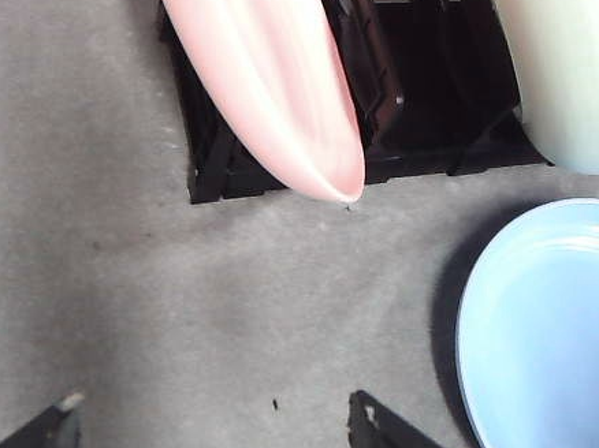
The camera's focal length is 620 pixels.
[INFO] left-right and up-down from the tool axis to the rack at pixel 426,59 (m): 0.13 to the right; 0.05 up
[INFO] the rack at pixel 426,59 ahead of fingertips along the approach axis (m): 0.30
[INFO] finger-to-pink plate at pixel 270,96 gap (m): 0.13
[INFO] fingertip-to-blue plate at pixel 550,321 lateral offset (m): 0.19 to the right
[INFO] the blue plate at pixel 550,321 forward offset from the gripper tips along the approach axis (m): 0.22
